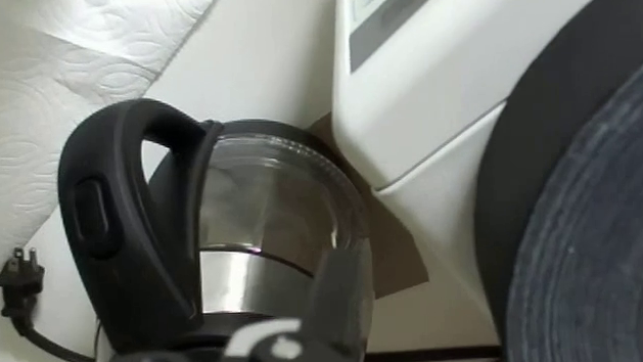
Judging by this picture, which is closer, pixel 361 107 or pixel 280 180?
pixel 361 107

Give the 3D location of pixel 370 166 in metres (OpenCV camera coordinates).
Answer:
(0.013, -0.004, 0.201)

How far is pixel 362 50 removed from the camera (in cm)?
22.3

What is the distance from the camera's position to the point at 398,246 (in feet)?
1.829

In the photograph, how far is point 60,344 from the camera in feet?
1.991

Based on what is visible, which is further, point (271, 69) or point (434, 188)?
point (271, 69)

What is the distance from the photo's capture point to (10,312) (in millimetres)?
574

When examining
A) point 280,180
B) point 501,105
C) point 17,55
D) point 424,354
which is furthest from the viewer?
point 424,354

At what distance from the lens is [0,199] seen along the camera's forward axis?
0.540 m

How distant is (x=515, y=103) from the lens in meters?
0.182

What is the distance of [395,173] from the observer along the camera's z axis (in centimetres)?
20.0

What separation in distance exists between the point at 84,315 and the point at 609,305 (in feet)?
1.677

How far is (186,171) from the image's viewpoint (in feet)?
1.424

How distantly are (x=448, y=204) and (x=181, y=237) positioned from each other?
0.199 meters

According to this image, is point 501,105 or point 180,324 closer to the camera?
point 501,105

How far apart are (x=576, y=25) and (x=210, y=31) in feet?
1.170

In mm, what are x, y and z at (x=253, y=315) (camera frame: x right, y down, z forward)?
(-30, 61, 348)

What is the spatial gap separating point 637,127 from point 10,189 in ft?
1.589

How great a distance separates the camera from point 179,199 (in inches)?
15.94

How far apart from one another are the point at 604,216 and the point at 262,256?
0.839 feet

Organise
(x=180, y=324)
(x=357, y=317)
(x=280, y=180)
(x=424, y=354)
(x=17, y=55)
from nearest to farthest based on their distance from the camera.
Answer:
(x=357, y=317), (x=180, y=324), (x=280, y=180), (x=17, y=55), (x=424, y=354)

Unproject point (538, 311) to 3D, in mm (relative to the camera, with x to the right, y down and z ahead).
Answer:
(45, 27, 151)

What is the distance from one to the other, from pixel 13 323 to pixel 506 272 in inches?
20.15
